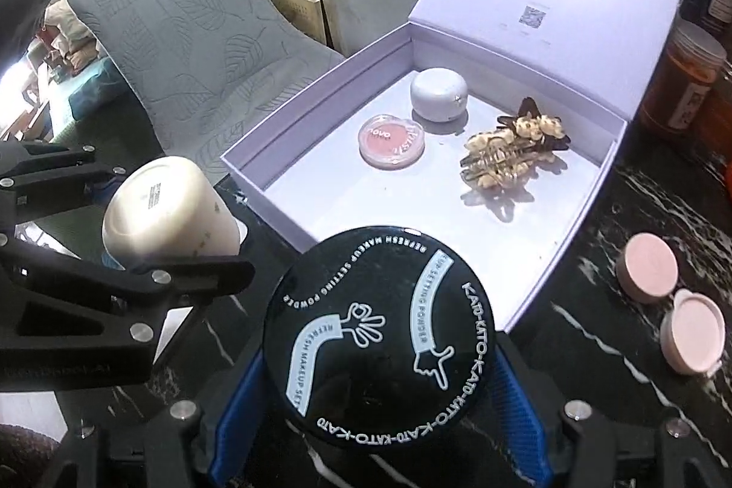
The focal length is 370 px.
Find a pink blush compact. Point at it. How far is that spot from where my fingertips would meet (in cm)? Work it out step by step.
Where the fingertips would meet: at (382, 340), depth ~ 12.9 cm
Pink blush compact: at (390, 142), depth ~ 29.8 cm
Ahead = object depth - fingertip depth = 29.8 - 12.9 = 16.9 cm
Right of the fingertips ~ 0.8 cm
Down from the fingertips ~ -11.5 cm
Straight-line distance = sqrt(ahead**2 + right**2 + down**2) = sqrt(16.9**2 + 0.8**2 + (-11.5)**2) = 20.5 cm
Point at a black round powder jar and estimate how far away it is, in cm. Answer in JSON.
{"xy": [377, 341], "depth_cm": 9.9}
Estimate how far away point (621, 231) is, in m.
0.253
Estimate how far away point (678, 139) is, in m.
0.282
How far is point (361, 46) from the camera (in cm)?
83.2
